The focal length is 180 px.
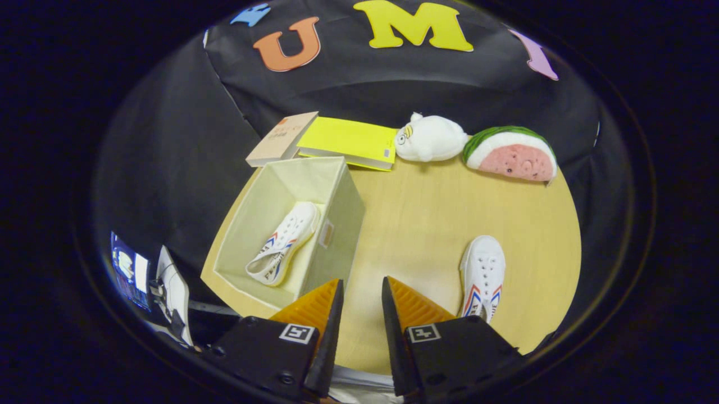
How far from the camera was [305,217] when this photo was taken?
38.3cm

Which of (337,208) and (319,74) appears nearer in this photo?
(337,208)

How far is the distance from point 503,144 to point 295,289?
1.973 feet

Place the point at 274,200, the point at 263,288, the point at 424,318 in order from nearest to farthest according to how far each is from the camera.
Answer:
the point at 424,318 → the point at 263,288 → the point at 274,200

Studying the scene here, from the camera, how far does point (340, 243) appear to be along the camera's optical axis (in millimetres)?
284

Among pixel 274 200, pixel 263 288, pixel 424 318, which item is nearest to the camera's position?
pixel 424 318

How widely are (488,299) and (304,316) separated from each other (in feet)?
0.972

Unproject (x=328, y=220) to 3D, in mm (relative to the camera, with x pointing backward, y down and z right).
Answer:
(-246, 22, -50)

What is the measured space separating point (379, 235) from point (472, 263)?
0.197 m

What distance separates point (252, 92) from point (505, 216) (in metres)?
1.154

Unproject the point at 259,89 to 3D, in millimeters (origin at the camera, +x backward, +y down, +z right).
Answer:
(-569, -647, -507)

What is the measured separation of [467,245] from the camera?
0.319 meters

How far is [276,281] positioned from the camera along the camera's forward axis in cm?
30.2

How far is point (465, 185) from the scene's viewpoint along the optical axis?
413 mm

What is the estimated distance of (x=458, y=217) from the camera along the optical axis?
1.190ft

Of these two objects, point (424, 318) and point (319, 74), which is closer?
point (424, 318)

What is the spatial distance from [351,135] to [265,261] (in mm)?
434

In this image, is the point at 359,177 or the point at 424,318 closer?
the point at 424,318

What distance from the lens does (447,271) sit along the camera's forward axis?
292 millimetres

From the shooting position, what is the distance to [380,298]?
0.925 feet

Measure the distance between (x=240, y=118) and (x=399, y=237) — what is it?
1.115m

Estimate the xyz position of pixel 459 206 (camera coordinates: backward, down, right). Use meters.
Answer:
(-0.380, 0.001, 0.220)

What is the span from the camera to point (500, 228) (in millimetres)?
323
